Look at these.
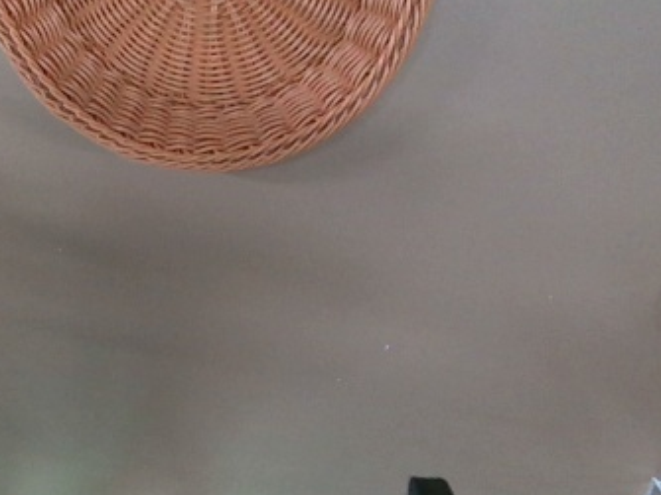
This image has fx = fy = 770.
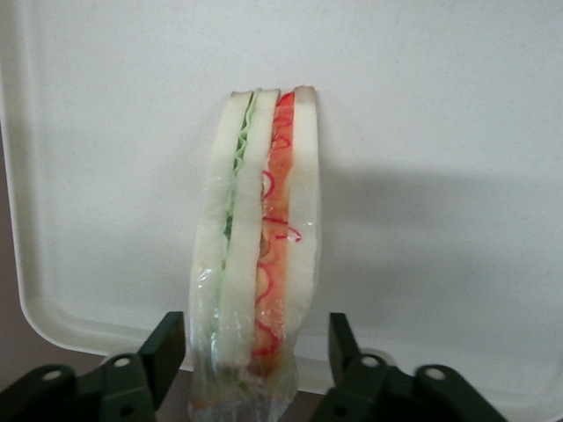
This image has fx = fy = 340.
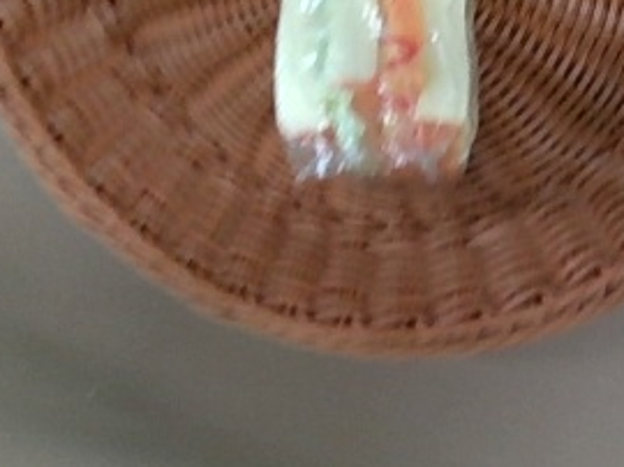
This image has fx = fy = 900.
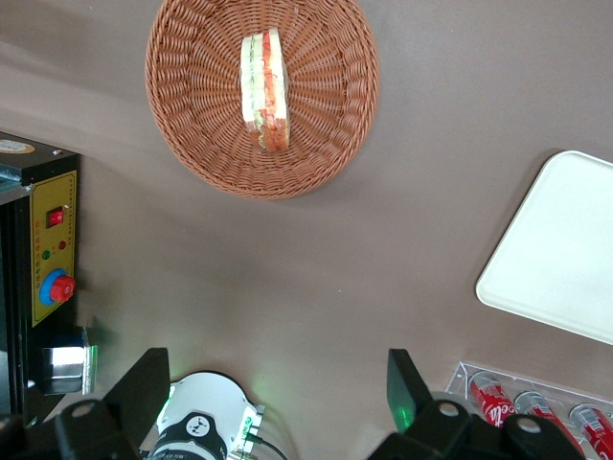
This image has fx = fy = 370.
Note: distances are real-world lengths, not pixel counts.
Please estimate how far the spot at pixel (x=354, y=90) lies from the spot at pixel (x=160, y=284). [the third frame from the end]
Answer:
Around 171 millimetres.
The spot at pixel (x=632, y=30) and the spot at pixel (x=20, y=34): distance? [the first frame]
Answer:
It's about 412 millimetres.
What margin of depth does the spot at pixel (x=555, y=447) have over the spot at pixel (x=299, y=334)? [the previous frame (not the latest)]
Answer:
Depth difference is 57 millimetres.
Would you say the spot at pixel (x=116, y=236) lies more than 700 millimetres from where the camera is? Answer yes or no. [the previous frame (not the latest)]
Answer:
No.
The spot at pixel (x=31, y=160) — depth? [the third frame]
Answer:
The depth is 339 millimetres.
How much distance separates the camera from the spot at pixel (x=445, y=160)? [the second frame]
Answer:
The depth is 188 millimetres.
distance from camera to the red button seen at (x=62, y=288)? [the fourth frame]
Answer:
It's roughly 574 millimetres from the lens.
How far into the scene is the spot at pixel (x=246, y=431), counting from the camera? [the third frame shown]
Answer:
The depth is 438 millimetres.
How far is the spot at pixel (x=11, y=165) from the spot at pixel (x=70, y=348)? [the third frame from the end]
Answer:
roughly 131 millimetres
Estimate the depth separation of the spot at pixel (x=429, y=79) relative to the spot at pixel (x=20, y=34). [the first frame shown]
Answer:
Roughly 73 millimetres.
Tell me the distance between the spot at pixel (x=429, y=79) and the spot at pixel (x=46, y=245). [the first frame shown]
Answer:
Somewhere around 322 millimetres.
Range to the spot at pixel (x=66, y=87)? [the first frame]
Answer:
Close to 500 millimetres.
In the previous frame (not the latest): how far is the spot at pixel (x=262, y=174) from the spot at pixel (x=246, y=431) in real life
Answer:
Close to 139 millimetres.
